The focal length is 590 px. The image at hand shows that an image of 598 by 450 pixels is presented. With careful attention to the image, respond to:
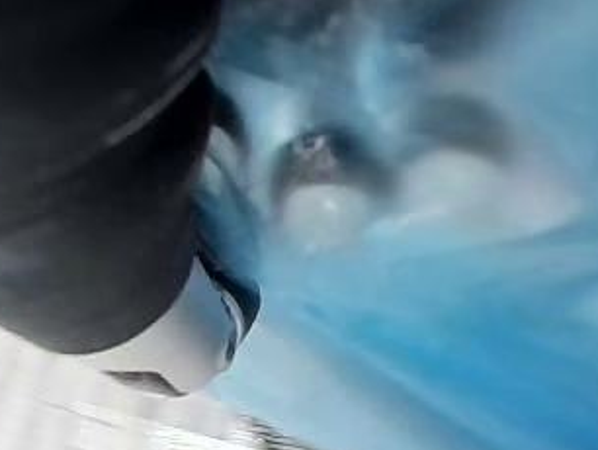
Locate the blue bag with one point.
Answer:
(597, 204)

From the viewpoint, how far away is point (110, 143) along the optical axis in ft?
0.209

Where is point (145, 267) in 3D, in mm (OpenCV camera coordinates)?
(-22, 6, 83)

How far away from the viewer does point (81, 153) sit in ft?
0.203

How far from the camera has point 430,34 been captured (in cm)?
9.9

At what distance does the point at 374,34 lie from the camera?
0.096m

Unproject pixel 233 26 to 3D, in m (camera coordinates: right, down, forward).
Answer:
(-0.010, -0.031, 0.091)

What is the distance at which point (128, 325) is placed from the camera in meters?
0.090

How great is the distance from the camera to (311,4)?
0.091m

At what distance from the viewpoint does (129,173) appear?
7.0cm

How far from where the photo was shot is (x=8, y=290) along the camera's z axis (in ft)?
0.247

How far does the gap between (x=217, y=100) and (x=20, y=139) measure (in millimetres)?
42
